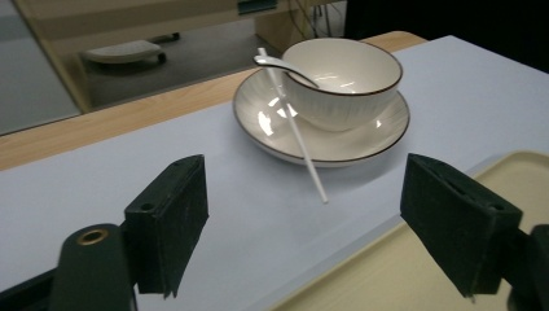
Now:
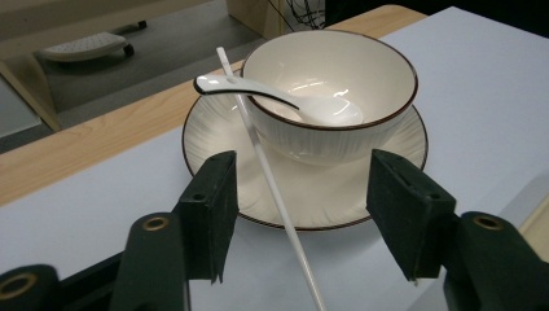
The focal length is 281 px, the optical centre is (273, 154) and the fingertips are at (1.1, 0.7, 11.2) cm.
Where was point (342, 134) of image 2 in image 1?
[347, 99]
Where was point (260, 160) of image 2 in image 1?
[290, 123]
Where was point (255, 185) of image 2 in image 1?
[283, 140]
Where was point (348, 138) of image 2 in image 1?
[351, 102]
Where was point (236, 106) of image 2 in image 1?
[272, 88]
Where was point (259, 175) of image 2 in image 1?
[289, 133]
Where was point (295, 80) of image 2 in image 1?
[317, 73]
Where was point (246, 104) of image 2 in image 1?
[284, 79]
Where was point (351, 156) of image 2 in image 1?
[352, 118]
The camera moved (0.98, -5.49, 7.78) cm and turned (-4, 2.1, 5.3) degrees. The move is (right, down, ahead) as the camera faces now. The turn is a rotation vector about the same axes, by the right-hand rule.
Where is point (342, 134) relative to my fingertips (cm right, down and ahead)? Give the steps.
Match in image 1: (347, 99)
Lens distortion: small
Corrected for the turn = (347, 99) rotated by (4, -2.1, -5.3) degrees = (331, 73)
Disparity in y = 73 - 134 = -61 px
Pixels from centre = 73 - 154 = -81 px
Depth = (focal length * move down - pixels from centre * move ahead) / disparity = (281 * (-5.49) - (-81) * 7.78) / (-61) = (-1542.69 - (-630.18)) / (-61) = -912.51 / (-61) = 15.0 cm
Right of the camera = (x - centre x) * depth / focal length = (342 - 273) * 15.0 / 281 = 3.7 cm
Down from the camera = (y - centre y) * depth / focal length = (134 - 154) * 15.0 / 281 = -1.1 cm
From the fingertips = (right, down, depth) - fingertips = (3.7, -1.1, 15.0) - (1.1, 0.7, 11.2) = (2.6, -1.8, 3.8) cm
Is that point where the fingertips would close? no
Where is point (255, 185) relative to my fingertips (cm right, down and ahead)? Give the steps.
Match in image 1: (283, 140)
Lens distortion: small
Corrected for the turn = (283, 140) rotated by (4, -2.1, -5.3) degrees = (270, 120)
Disparity in y = 120 - 185 = -65 px
Pixels from centre = 120 - 154 = -34 px
Depth = (focal length * move down - pixels from centre * move ahead) / disparity = (281 * (-5.49) - (-34) * 7.78) / (-65) = (-1542.69 - (-264.52)) / (-65) = -1278.17 / (-65) = 19.7 cm
Right of the camera = (x - centre x) * depth / focal length = (255 - 273) * 19.7 / 281 = -1.3 cm
Down from the camera = (y - centre y) * depth / focal length = (185 - 154) * 19.7 / 281 = 2.2 cm
From the fingertips = (right, down, depth) - fingertips = (-1.3, 2.2, 19.7) - (1.1, 0.7, 11.2) = (-2.4, 1.5, 8.5) cm
Is that point where the fingertips would close? no
